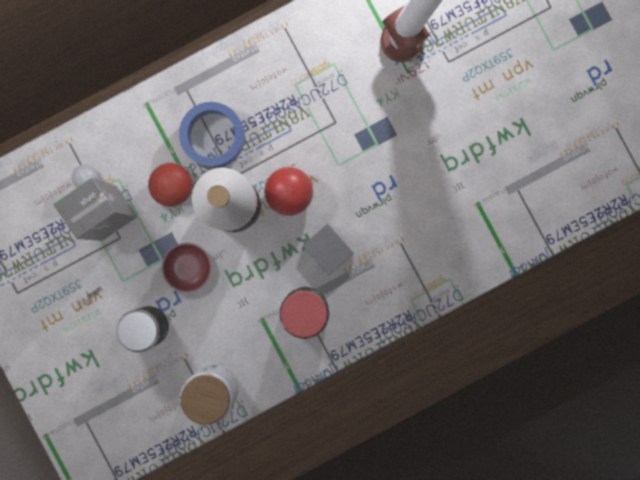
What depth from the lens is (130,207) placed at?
1834 mm

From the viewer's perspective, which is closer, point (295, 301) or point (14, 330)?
point (295, 301)

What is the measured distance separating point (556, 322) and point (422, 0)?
1.300m

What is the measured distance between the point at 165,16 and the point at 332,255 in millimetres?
791

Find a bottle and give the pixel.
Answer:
(226, 201)

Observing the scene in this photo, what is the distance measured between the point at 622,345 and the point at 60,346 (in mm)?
1074

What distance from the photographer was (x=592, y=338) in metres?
2.422

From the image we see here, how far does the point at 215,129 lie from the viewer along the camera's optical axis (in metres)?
1.846

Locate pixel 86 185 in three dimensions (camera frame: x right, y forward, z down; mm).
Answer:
(-340, 1646, -79)

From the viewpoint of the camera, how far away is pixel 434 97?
1.847 metres

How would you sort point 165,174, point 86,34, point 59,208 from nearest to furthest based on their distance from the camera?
point 59,208 < point 165,174 < point 86,34

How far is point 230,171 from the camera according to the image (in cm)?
160.5

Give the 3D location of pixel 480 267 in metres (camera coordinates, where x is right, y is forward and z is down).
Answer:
(0.262, 1.843, 0.045)

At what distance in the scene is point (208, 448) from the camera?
8.703 ft

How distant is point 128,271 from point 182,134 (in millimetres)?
243

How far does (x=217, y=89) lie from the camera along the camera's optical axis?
1.847 metres

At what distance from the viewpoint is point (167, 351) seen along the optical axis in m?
1.841

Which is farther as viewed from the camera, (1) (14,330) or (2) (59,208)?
(1) (14,330)
